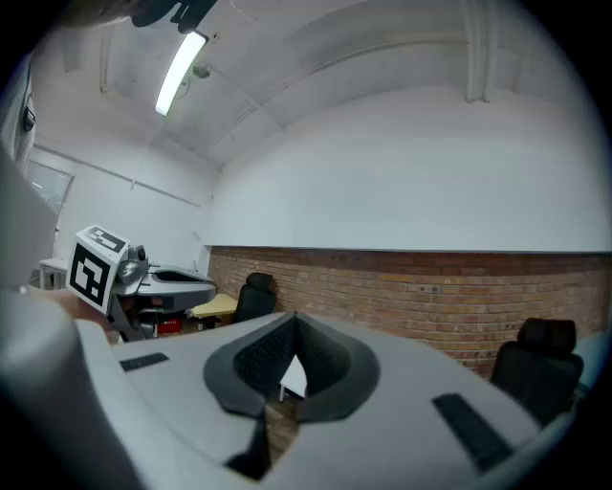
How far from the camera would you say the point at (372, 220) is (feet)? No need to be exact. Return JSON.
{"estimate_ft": 3}
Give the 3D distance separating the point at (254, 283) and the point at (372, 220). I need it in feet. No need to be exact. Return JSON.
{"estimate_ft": 4}
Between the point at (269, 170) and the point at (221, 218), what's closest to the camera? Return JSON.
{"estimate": "point at (269, 170)"}
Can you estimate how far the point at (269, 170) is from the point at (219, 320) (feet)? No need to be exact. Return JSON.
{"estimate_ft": 6}
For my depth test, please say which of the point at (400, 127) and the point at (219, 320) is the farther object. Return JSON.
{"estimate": "point at (219, 320)"}
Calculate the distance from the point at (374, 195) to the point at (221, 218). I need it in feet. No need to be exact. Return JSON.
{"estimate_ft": 6}
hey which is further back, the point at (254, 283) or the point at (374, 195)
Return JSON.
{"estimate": "point at (254, 283)"}
